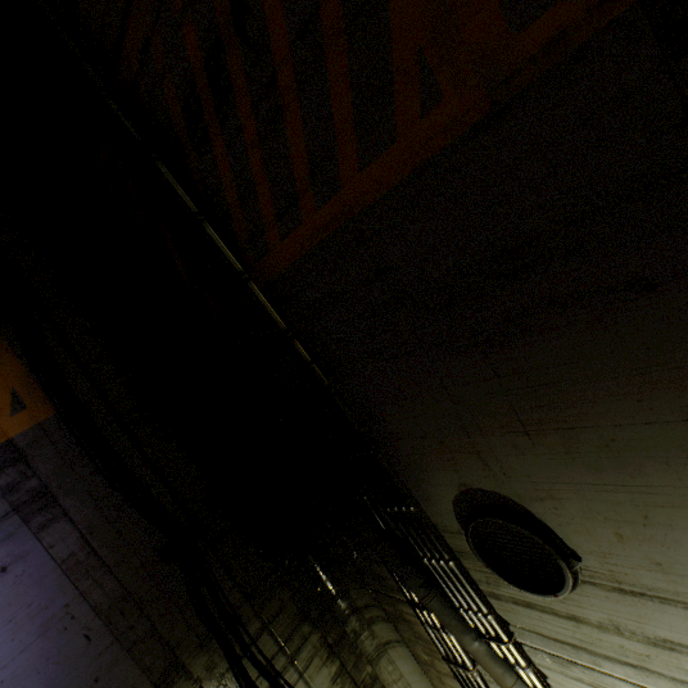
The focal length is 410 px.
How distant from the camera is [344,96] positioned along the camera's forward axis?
2208 millimetres

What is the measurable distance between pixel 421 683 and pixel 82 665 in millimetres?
4351

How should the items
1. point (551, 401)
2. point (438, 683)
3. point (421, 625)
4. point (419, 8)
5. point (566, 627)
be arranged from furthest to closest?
point (438, 683) > point (421, 625) > point (566, 627) > point (551, 401) > point (419, 8)

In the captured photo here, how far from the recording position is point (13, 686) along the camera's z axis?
141 inches

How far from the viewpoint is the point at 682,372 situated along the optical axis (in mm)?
1798

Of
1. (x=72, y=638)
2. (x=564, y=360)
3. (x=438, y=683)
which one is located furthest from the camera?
(x=438, y=683)

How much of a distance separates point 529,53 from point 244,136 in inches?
74.4

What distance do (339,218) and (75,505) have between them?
3.84 meters

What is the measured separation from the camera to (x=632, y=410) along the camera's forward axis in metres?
2.02

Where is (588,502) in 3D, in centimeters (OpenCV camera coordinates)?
(149, 96, 246)

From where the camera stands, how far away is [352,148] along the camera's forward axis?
2331 millimetres

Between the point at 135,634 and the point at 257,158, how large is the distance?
183 inches

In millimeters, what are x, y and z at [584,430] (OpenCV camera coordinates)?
(1335, 479, 2246)

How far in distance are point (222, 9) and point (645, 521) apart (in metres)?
3.83

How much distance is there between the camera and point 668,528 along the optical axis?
2.20 m

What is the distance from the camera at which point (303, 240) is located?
9.70 feet

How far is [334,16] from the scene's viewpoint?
80.1 inches

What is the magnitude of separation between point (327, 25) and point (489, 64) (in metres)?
0.90

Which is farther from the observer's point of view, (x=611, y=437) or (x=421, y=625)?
(x=421, y=625)

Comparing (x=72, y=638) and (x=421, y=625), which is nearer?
(x=72, y=638)

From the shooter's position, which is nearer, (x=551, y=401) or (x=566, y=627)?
(x=551, y=401)

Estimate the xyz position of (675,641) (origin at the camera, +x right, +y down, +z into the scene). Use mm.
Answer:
(2097, 1875, 2545)

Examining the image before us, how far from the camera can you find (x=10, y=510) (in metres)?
3.82
